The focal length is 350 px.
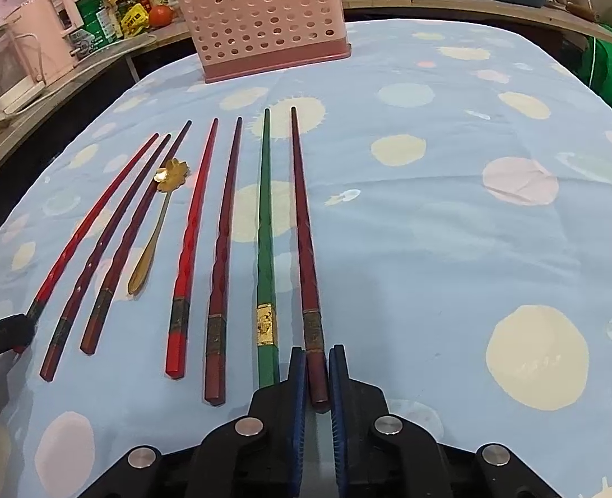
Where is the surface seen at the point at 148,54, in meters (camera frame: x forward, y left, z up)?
(0.712, 0.399, 0.497)

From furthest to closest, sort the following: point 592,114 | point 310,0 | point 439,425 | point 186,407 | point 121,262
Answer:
point 310,0
point 592,114
point 121,262
point 186,407
point 439,425

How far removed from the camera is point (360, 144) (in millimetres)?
223

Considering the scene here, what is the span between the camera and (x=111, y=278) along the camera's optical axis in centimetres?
18.7

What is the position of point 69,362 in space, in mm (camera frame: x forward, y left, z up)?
(153, 132, -60)

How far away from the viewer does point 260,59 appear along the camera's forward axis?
0.368 meters

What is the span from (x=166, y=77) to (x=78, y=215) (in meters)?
0.344

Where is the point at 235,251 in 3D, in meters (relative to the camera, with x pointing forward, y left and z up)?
(0.180, 0.037, -0.001)

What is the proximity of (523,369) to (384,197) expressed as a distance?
0.371 feet

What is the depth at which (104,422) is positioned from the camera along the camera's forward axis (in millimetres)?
127

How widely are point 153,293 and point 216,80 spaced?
326 millimetres

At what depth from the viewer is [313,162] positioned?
0.720ft

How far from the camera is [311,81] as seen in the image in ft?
1.038

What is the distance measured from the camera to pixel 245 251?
17.9 centimetres

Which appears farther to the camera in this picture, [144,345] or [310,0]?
[310,0]

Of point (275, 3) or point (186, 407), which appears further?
point (275, 3)

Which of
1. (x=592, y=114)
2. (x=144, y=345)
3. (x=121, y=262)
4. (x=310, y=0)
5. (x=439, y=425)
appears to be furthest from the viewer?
(x=310, y=0)

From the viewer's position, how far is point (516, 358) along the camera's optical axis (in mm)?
112

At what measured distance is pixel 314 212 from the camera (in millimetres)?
188

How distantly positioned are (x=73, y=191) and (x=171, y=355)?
253 mm

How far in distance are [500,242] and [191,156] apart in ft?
0.750

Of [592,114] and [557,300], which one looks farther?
[592,114]

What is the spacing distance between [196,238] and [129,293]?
0.051m
